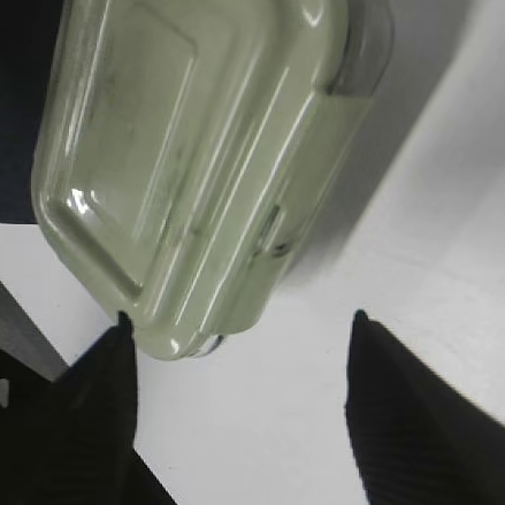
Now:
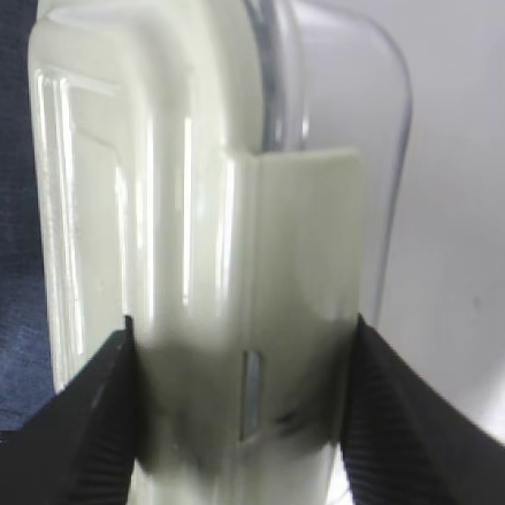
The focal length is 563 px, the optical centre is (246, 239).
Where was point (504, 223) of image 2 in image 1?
out of view
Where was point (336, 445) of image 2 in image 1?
on the gripper
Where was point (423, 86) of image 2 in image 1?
out of view
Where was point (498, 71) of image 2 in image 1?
out of view
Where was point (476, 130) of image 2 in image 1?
out of view
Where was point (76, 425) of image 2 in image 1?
on the gripper
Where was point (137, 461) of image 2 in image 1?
on the gripper
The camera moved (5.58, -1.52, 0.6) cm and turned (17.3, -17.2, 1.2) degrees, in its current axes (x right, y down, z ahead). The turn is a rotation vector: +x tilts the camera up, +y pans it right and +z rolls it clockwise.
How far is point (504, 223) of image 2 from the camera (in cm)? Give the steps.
Match in image 1: out of view, so can't triangulate
Estimated depth ≈ 13.3 cm
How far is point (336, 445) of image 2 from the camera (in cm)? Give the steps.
Match in image 1: it moves with the camera, so can't triangulate
Estimated depth ≈ 11.2 cm
